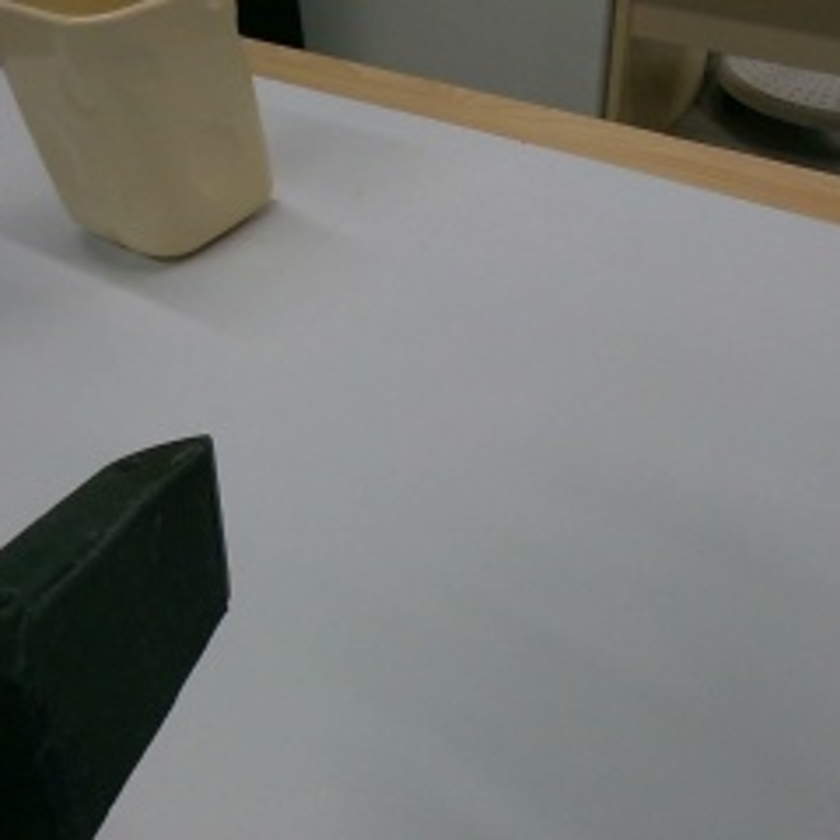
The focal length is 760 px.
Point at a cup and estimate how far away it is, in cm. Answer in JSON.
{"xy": [124, 68], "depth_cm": 29.1}
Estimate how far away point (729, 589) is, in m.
0.228
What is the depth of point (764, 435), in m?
0.273
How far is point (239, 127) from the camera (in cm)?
34.5
